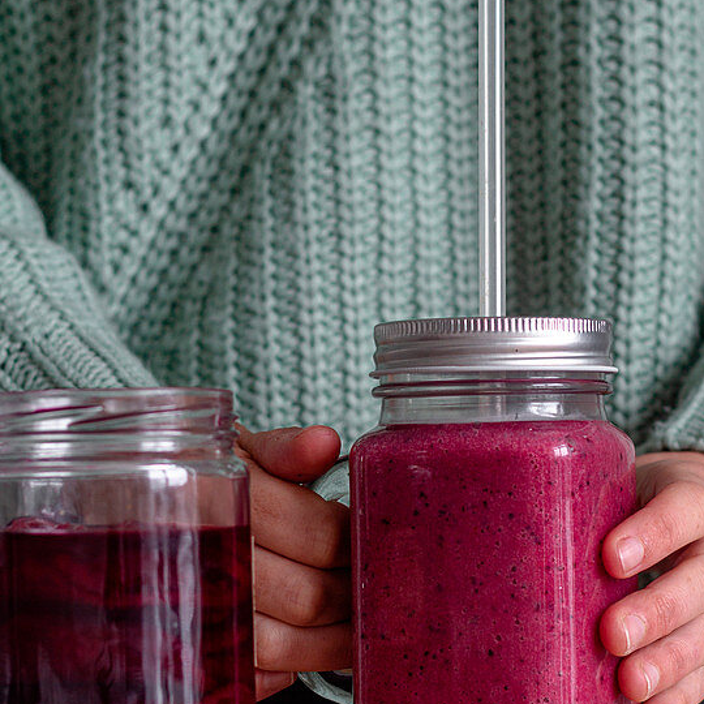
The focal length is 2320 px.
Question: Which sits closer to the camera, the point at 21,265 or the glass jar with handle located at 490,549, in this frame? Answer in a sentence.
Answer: For the point at 21,265 versus the glass jar with handle located at 490,549, closer to the camera is the glass jar with handle located at 490,549.

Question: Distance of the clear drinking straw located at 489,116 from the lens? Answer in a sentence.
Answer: The clear drinking straw located at 489,116 is at a depth of 28.2in.

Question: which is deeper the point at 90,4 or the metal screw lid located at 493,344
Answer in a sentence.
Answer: Of the point at 90,4 and the metal screw lid located at 493,344, the more remote from the camera is the point at 90,4.

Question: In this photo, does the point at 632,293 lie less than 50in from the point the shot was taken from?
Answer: Yep.

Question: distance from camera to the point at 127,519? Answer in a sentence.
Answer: The camera's distance to the point at 127,519 comes out to 24.7in.

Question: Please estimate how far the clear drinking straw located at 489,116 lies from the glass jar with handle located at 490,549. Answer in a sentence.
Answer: The real-world distance between the clear drinking straw located at 489,116 and the glass jar with handle located at 490,549 is approximately 5.8in.

